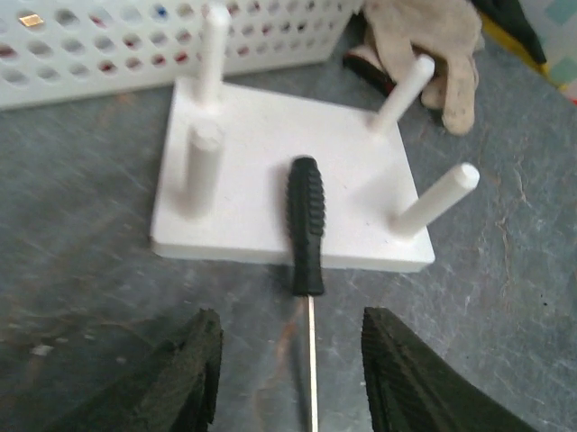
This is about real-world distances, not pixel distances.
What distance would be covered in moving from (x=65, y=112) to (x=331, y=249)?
17.8 cm

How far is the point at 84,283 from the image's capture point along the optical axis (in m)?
0.164

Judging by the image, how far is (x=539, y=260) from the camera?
26.1cm

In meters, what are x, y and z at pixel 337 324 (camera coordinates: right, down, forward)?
(0.023, 0.056, 0.190)

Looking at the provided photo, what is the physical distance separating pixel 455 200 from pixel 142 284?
0.160m

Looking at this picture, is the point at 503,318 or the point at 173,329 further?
the point at 503,318

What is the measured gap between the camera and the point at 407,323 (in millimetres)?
203

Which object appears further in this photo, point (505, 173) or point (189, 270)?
point (505, 173)

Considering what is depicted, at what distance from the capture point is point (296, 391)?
6.56 inches

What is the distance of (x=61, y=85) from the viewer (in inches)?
7.80

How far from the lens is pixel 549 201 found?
301 mm

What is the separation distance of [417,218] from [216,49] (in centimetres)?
14.4

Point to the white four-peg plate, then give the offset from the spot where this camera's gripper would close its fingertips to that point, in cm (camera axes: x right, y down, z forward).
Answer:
(261, 171), offset (-2.0, -6.2, 11.4)

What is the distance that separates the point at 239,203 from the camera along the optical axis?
0.635ft

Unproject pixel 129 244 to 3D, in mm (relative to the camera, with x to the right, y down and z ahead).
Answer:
(-85, 12, 180)

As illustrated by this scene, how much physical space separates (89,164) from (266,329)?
13.4 cm

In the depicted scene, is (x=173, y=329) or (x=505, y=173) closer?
(x=173, y=329)

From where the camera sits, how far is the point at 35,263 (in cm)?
16.2

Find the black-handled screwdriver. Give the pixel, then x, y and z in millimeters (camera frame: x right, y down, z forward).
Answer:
(306, 221), at (6, 1, 179)
